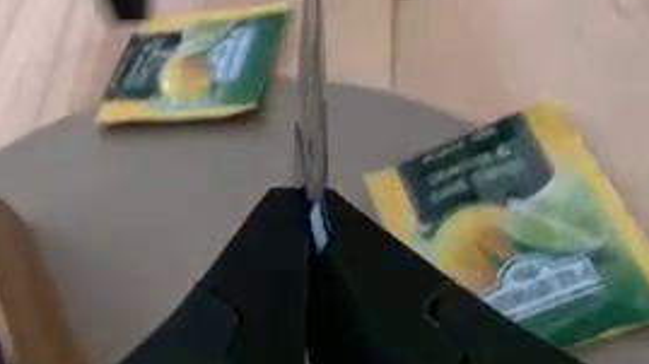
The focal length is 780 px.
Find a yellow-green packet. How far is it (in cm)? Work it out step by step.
Pixel: (503, 206)
Edge pixels: (455, 140), (587, 341)
Size in the image = √((587 − 455)² + (341 − 140)²) = 240 px
Actual size ≈ 7.3 cm
Depth = focal length × actual size / size in the image = 780 × 7.3 / 240 = 23.7 cm
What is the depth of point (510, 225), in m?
0.225
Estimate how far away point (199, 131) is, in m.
0.309
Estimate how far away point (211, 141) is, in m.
0.303
